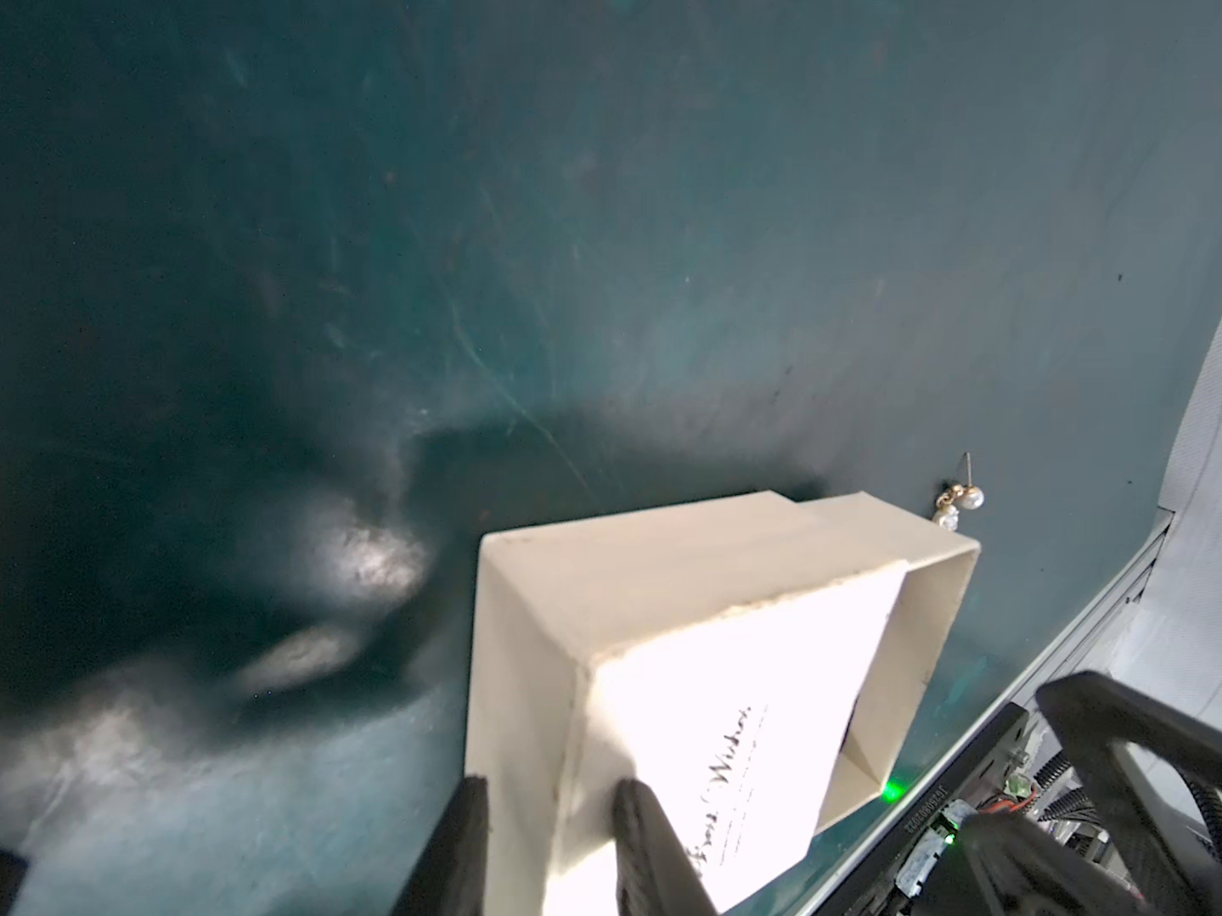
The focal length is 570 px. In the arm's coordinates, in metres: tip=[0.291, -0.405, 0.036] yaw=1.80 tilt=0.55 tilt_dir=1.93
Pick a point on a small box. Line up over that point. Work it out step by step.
Small box: pixel (683, 642)
Going straight down, the gripper lands at: (559, 818)
Gap right in the image ≈ 0.018 m
Gap up in the image ≈ 0.031 m
Image right, in the arm's axes = (cos(yaw), sin(yaw)) = (cos(1.80), sin(1.80)) = (-0.227, 0.974)
Image up, in the arm's axes = (-sin(yaw), cos(yaw)) = (-0.974, -0.227)
Move = gap right × image right + gap up × image up = 0.018 × (-0.227, 0.974) + 0.031 × (-0.974, -0.227) = (-0.034, 0.010) m
Goal = tip + move = (0.291, -0.405) + (-0.034, 0.010) = (0.257, -0.395) m
Distance to move = √((-0.034)² + 0.010²) = 0.035 m
Lined up already (within 0.02 m)? 0.035 ≥ 0.02, so no
